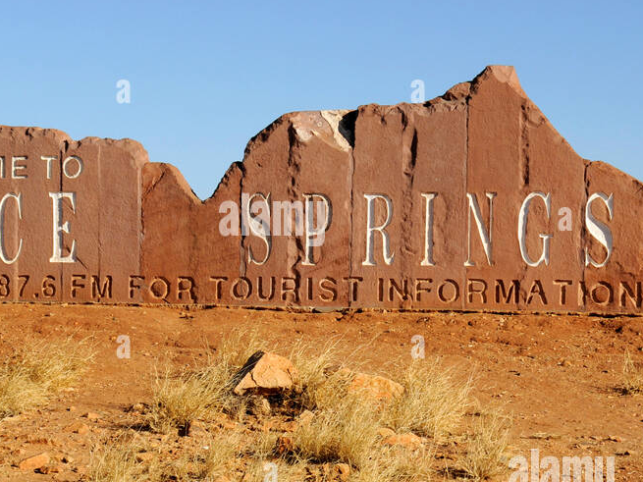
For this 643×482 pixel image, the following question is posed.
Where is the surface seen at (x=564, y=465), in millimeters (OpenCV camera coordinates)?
(1792, 1658, 7949)

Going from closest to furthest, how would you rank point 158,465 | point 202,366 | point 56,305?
point 158,465
point 202,366
point 56,305

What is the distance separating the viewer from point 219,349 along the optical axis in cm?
1064

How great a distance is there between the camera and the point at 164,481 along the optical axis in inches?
295

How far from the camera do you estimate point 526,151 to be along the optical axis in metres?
12.8

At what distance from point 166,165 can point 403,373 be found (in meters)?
4.72

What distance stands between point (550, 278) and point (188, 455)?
612 cm

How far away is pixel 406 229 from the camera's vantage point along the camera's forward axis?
42.0ft

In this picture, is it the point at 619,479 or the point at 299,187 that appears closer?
the point at 619,479

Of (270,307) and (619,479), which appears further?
(270,307)

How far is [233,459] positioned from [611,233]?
6541 mm

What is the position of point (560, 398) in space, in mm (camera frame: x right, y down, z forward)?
(2186, 1443, 9909)

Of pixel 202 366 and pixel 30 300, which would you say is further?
pixel 30 300

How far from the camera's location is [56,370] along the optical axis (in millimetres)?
9585

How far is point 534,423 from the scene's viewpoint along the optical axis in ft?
29.8

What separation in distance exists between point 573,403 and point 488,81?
4.59 meters

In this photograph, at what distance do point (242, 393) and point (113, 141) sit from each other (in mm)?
5288

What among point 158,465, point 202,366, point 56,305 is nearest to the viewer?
point 158,465

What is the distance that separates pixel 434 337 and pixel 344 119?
10.2ft

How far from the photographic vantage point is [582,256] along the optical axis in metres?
12.7

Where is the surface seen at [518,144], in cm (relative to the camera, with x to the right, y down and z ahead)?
(232, -113, 1278)

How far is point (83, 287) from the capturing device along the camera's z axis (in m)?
13.0

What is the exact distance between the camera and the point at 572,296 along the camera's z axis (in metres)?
12.6
